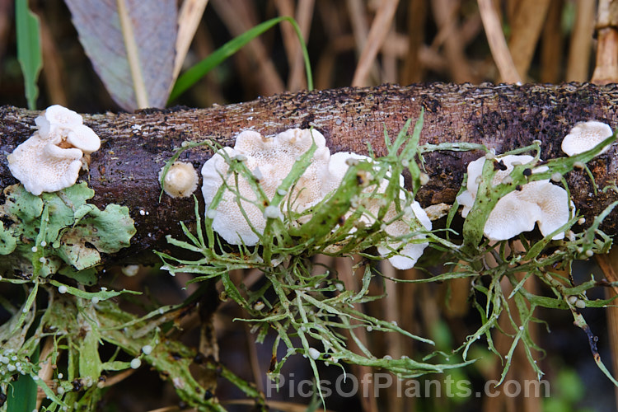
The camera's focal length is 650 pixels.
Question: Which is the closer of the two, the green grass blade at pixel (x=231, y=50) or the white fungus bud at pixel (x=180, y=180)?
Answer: The white fungus bud

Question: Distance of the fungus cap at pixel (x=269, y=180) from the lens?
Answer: Roughly 10.1 cm

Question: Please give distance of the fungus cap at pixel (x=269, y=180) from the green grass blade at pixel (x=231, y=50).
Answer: Roughly 5.3 cm

